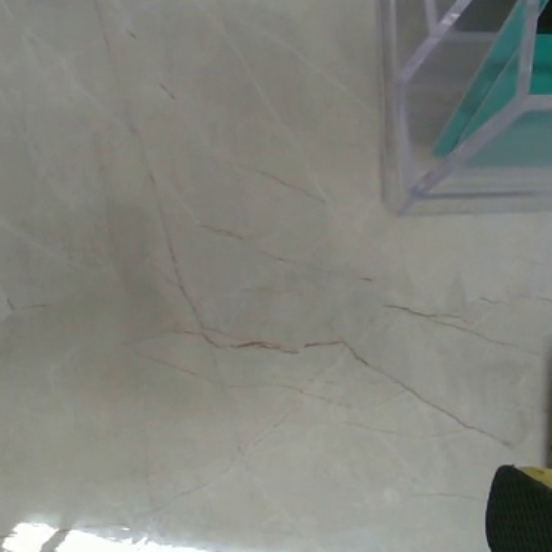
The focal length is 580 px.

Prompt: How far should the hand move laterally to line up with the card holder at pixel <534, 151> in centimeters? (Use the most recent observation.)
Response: right: 8

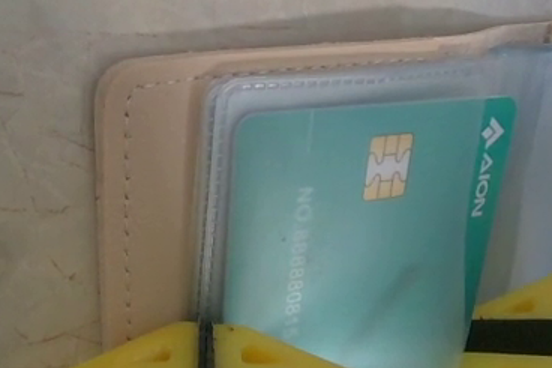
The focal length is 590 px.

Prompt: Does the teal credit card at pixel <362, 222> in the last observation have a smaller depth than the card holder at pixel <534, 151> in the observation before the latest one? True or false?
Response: True

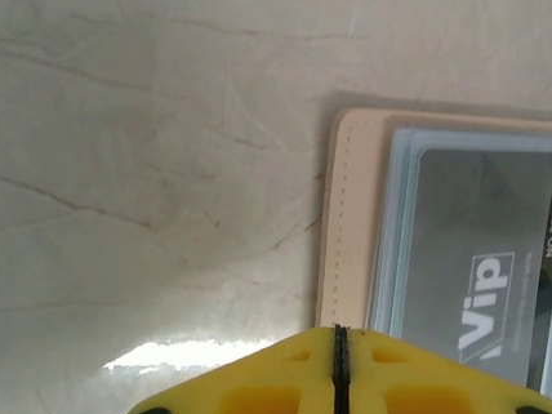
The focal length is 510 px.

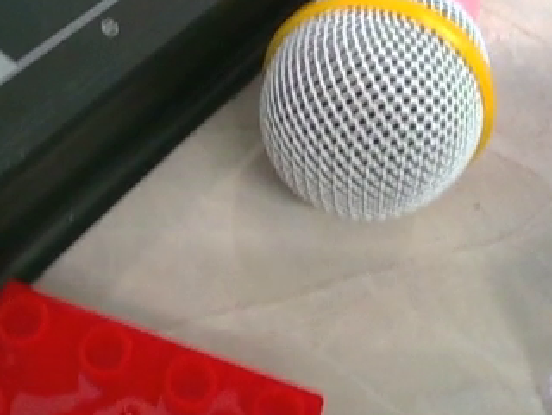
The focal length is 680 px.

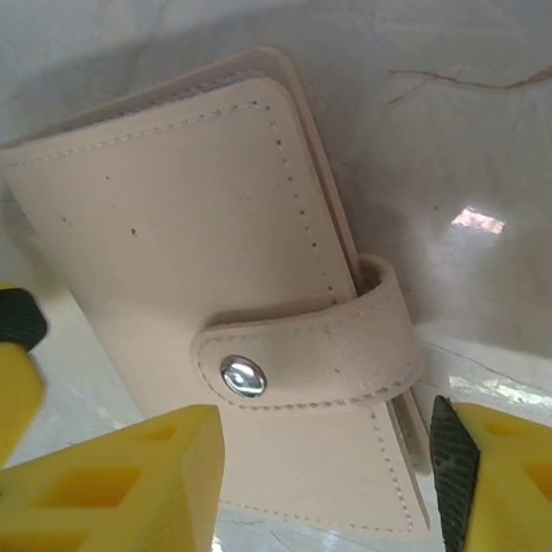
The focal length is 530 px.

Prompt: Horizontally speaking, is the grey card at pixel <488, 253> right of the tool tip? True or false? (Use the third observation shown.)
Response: True

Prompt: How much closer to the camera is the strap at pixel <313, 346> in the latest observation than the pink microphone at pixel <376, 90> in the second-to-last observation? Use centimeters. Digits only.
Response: 4

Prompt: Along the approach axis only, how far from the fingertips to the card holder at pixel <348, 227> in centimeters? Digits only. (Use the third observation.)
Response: 3

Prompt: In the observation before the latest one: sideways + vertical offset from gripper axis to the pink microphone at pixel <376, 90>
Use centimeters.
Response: right: 3, then up: 3

